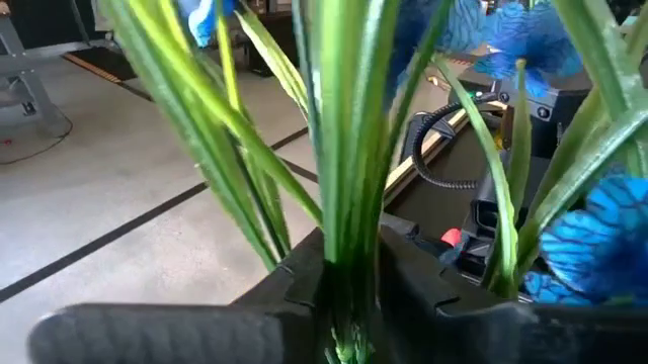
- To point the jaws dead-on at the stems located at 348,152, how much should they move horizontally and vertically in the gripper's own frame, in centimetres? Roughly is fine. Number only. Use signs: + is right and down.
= 0, -4
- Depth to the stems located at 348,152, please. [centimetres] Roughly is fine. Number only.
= 8
